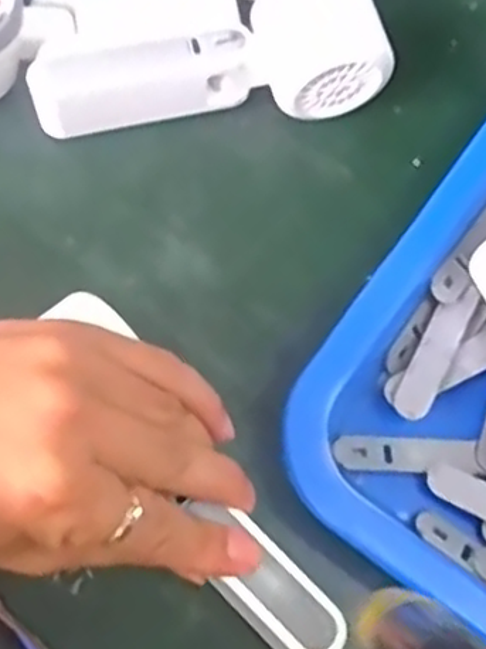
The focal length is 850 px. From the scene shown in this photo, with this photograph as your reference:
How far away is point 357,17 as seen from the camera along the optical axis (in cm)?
38.6

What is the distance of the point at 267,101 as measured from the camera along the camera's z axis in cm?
41.9

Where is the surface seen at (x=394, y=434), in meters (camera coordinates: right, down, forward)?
(0.065, 0.047, 0.372)

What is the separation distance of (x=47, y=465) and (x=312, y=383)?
12.8cm

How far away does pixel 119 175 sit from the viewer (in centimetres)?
40.5

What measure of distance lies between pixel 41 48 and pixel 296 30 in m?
0.120

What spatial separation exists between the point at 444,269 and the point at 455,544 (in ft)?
0.385

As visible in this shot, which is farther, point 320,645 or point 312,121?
point 312,121

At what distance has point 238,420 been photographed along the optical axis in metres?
0.372

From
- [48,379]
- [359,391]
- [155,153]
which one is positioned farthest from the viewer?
[155,153]

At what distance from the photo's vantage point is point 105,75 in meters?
0.375

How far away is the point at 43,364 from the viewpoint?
0.260 m

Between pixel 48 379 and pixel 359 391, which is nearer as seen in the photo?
pixel 48 379

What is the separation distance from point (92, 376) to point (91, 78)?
0.558 ft

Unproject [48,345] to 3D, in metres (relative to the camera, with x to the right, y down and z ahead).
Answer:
(-0.061, 0.006, 0.266)

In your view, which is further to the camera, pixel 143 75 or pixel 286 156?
pixel 286 156

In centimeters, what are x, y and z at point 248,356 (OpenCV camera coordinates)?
(0.2, 1.4, 38.2)

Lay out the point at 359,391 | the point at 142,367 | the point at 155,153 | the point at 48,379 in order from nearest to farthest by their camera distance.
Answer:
the point at 48,379 < the point at 142,367 < the point at 359,391 < the point at 155,153

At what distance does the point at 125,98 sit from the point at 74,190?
50mm

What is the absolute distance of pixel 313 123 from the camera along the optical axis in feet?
1.396

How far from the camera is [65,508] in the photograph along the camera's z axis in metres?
0.247

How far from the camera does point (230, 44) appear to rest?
38.2 cm

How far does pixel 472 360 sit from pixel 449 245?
51 millimetres
